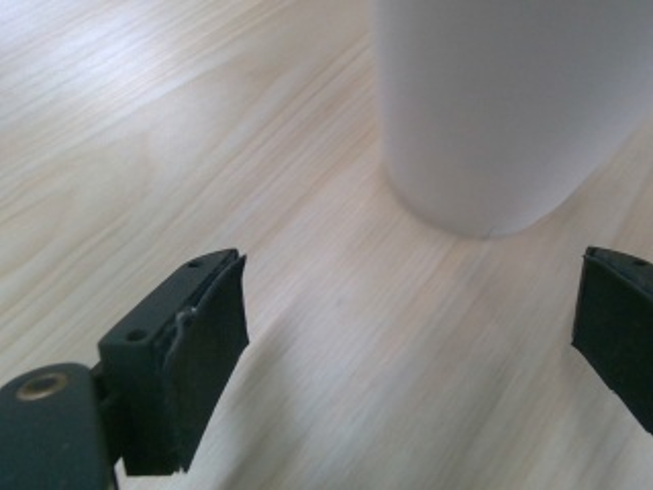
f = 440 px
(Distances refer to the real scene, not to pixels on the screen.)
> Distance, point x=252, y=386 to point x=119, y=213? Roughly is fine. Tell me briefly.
roughly 3 inches
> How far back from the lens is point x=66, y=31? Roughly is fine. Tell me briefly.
The camera is 7 inches from point x=66, y=31.
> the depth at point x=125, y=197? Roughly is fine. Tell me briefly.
Approximately 6 inches.
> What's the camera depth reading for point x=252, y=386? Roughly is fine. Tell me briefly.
It's about 5 inches away.
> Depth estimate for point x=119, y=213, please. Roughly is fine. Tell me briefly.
The camera is 6 inches from point x=119, y=213.
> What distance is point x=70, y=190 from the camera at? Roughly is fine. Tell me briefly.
6 inches.
